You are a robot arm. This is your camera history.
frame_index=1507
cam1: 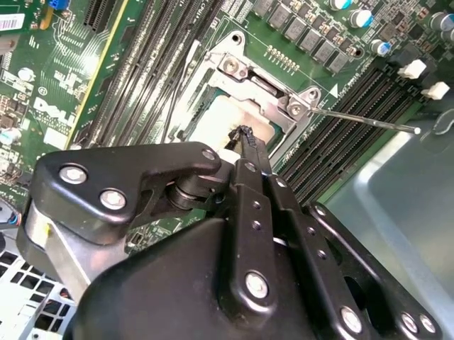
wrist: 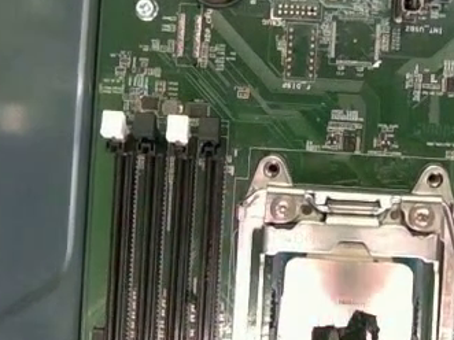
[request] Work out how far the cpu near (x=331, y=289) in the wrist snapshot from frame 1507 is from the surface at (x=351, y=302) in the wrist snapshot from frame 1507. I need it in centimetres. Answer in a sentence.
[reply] My estimate is 0.8 cm.
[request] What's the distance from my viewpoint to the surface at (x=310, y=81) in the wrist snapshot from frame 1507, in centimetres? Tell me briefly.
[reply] Roughly 18.5 cm from the viewpoint.
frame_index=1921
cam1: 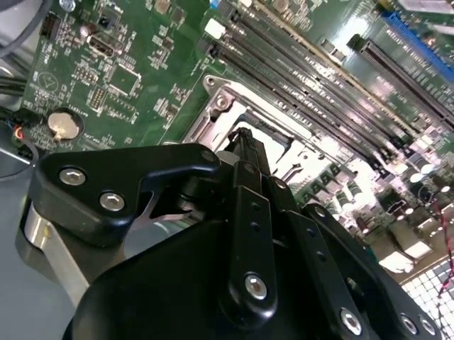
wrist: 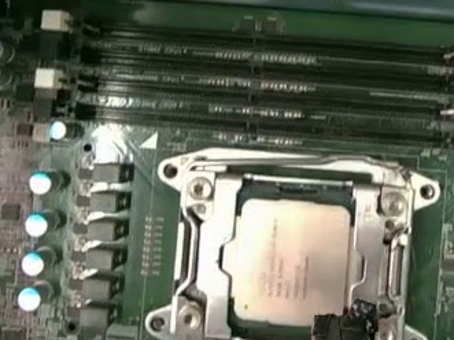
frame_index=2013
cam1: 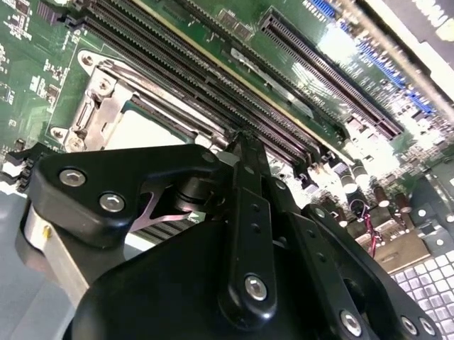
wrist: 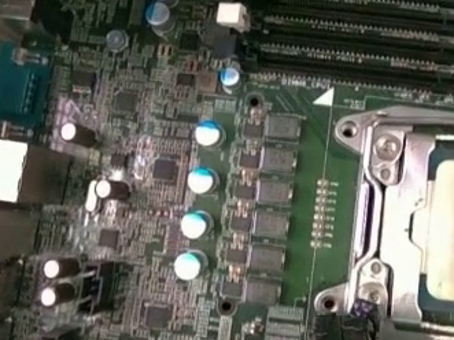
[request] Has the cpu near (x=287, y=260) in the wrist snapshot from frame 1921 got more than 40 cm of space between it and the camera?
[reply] no
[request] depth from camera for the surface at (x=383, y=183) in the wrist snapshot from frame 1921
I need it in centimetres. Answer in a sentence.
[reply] It's roughly 19.2 cm from the lens.
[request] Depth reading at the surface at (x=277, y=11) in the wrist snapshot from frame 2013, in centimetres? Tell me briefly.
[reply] Approximately 17.9 cm.
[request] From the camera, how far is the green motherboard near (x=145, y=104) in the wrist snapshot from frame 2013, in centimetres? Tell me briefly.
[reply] Depth: 18.8 cm.
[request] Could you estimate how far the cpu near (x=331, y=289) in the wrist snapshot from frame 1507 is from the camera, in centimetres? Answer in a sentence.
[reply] The camera is 18.1 cm from the cpu near (x=331, y=289) in the wrist snapshot from frame 1507.
